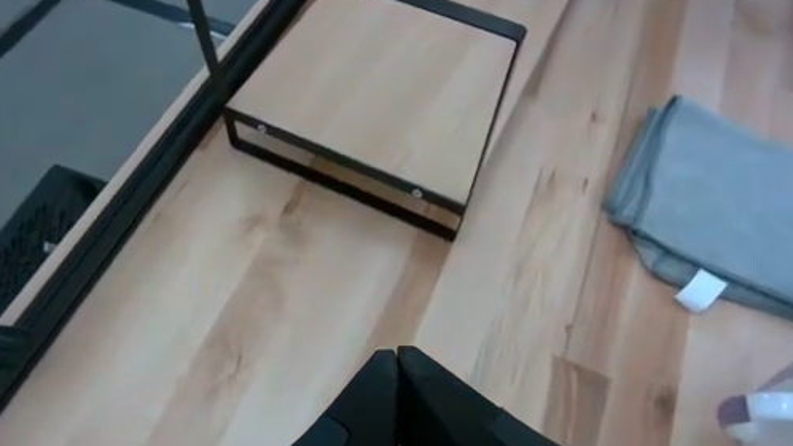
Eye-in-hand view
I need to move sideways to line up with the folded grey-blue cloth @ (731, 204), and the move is 285 mm to the right.
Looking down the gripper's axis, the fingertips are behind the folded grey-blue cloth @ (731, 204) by 294 mm.
